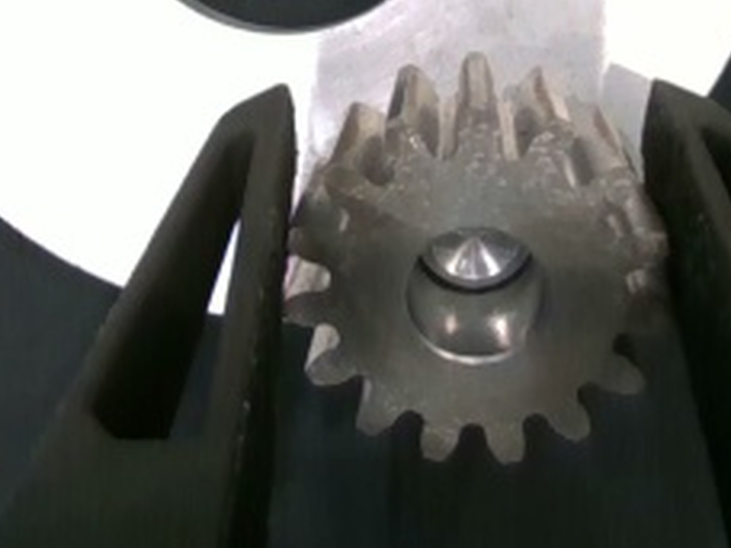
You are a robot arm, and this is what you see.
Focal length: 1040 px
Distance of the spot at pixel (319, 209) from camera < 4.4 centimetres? no
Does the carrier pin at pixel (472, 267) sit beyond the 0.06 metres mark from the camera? yes
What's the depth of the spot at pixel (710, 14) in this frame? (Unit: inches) 5.5 inches
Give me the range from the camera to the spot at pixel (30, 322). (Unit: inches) 6.7 inches
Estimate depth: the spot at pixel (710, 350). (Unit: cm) 9.9 centimetres
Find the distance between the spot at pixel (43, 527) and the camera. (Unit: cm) 7.3 centimetres
